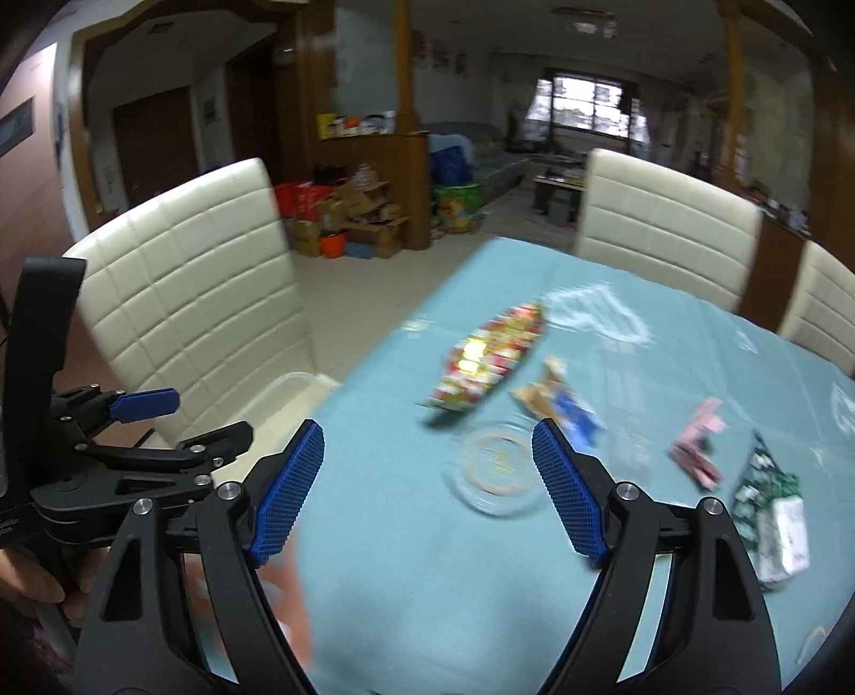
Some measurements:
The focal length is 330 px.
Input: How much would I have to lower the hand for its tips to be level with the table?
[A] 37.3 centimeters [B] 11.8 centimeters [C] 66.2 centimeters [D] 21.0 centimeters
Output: [B]
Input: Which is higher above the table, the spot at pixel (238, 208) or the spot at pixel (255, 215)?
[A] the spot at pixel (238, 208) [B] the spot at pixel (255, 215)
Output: [A]
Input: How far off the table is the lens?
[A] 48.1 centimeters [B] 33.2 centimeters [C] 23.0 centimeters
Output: [C]
